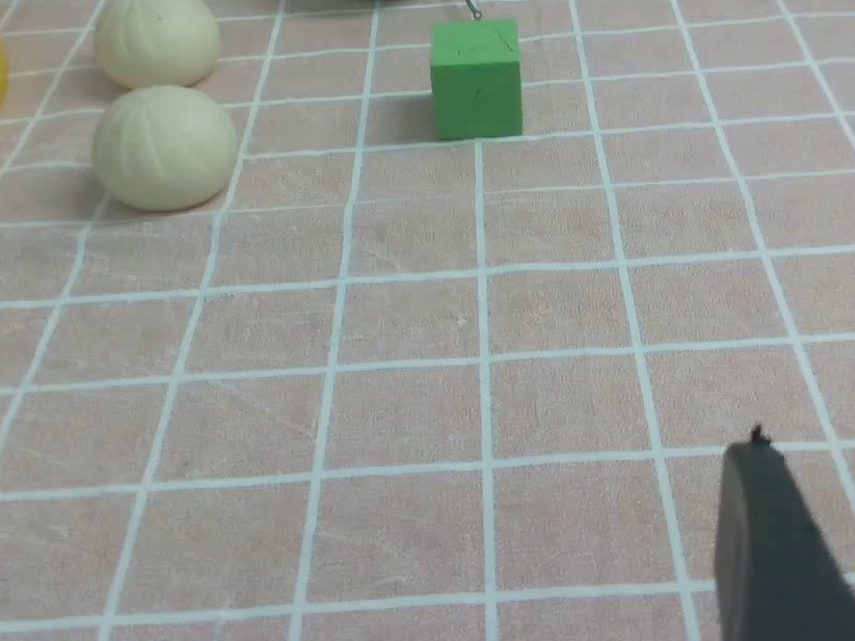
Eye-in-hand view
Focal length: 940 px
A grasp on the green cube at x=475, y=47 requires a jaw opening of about 3.5 centimetres.
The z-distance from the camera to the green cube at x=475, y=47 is 37.4 centimetres.
